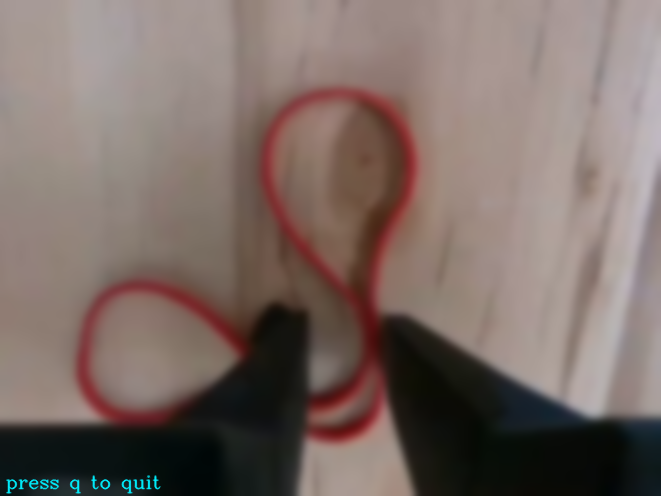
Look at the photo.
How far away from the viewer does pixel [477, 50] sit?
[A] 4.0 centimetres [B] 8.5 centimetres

[B]

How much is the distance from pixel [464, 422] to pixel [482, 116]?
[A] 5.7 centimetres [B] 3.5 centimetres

[A]

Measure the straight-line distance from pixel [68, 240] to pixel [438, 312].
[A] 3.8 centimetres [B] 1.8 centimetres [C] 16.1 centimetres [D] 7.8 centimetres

[D]

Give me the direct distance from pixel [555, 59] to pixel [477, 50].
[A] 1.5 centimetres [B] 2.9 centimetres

[A]

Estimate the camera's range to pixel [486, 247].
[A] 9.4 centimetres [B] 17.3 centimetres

[A]

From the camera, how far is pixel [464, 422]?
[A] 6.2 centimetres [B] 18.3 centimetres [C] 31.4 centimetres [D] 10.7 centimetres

[A]

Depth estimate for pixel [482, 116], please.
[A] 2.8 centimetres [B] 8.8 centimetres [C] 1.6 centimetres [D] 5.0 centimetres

[B]

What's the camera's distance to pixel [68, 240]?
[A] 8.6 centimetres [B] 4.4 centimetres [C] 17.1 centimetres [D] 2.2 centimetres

[A]

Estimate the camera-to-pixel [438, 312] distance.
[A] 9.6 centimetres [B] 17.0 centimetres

[A]

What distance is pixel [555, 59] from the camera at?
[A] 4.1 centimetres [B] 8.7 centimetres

[B]

